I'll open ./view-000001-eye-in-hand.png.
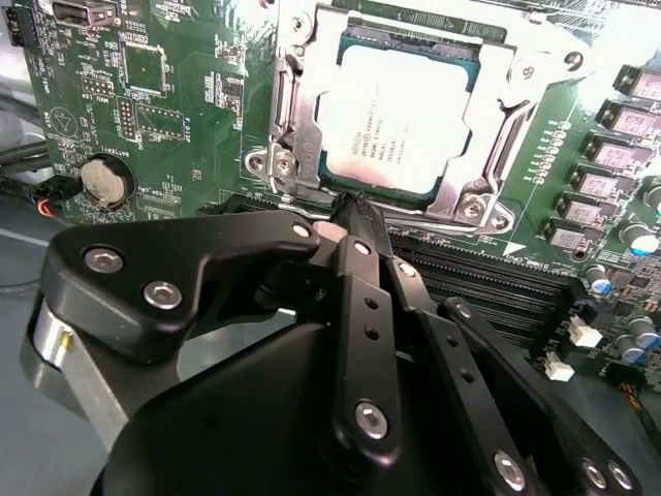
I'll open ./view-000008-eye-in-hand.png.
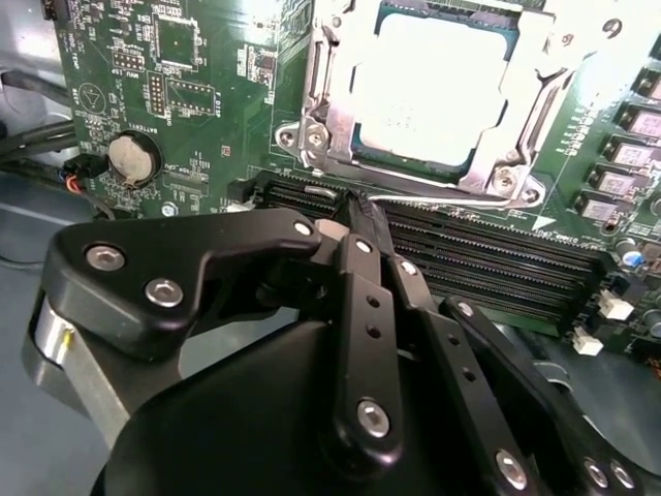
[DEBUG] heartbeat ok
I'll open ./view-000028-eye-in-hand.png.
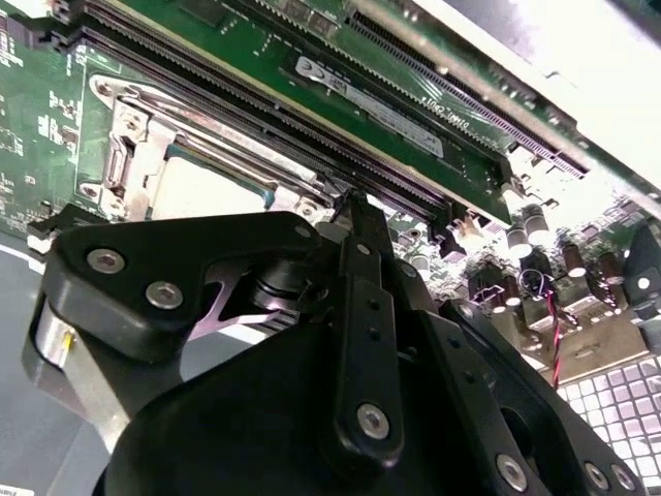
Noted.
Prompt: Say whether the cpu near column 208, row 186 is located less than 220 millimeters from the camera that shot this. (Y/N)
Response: Y

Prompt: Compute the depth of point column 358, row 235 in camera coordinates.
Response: approx. 133 millimeters

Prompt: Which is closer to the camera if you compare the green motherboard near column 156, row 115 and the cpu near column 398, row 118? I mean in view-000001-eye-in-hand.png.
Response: the cpu

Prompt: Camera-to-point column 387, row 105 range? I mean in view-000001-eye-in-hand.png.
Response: approx. 131 millimeters

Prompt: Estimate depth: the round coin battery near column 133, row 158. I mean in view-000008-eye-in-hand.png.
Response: approx. 174 millimeters

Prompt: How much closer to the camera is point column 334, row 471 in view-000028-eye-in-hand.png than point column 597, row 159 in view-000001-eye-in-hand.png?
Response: 65 millimeters

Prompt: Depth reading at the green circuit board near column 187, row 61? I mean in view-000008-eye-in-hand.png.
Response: approx. 153 millimeters

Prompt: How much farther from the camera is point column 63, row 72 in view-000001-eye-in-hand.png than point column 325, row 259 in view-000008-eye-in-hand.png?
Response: 42 millimeters

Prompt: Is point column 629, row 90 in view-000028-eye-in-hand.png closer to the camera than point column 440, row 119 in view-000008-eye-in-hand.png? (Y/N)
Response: Y

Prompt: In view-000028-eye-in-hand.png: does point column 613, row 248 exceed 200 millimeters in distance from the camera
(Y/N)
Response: N

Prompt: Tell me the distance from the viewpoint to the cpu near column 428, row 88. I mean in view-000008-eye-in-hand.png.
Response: approx. 133 millimeters

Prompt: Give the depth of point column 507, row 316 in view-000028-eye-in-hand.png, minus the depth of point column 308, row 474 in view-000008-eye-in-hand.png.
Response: 133 millimeters

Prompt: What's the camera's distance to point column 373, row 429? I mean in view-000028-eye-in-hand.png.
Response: approx. 63 millimeters

